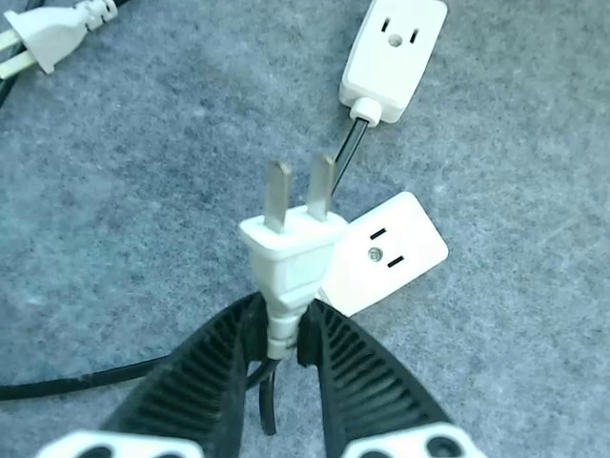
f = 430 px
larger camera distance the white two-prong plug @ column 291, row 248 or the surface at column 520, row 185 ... surface at column 520, row 185
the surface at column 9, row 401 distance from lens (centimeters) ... 15.5
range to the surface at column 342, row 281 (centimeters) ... 15.0
